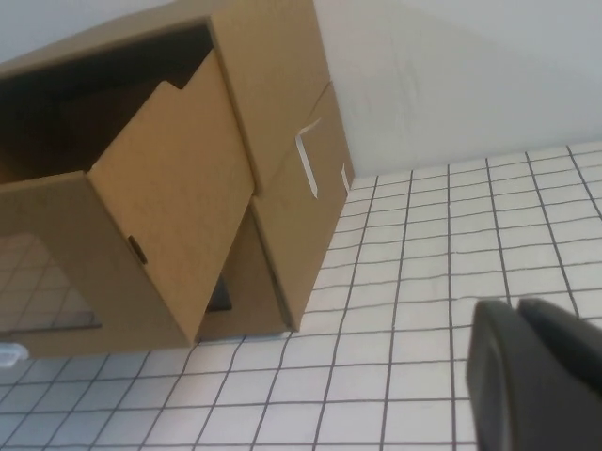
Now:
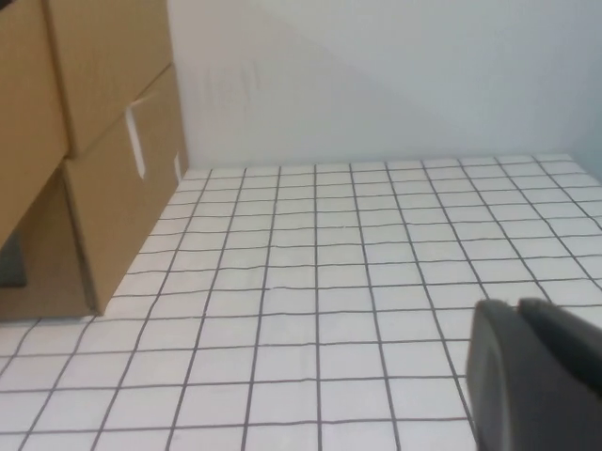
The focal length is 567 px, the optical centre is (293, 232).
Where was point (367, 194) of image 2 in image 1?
[551, 185]
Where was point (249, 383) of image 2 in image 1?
[451, 400]
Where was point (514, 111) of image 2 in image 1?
out of view
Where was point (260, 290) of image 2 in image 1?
[446, 301]
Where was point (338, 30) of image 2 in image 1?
[501, 16]
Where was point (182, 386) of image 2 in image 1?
[383, 402]
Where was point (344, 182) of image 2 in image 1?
[523, 174]
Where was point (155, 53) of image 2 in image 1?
[318, 74]
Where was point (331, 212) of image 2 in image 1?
[513, 210]
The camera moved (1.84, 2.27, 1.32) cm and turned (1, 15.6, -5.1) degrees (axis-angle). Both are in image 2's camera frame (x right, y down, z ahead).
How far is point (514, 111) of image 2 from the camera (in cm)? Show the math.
Same point in image 1: out of view, so can't triangulate
Estimated depth ≈ 73.4 cm
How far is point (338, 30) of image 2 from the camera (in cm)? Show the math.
Same point in image 1: (501, 16)
Lens distortion: small
Corrected for the turn = (501, 16) rotated by (-1, -15.6, 5.1) degrees = (354, 52)
Parallax in y = 52 - 30 = 22 px
Pixels from centre = 52 - 232 = -180 px
Depth = (focal length · move down - pixels from centre · move ahead) / parallax = (567 · 2.27 - (-180) · 1.32) / 22 = (1287.09 - (-237.6)) / 22 = 1524.69 / 22 = 69.3 cm
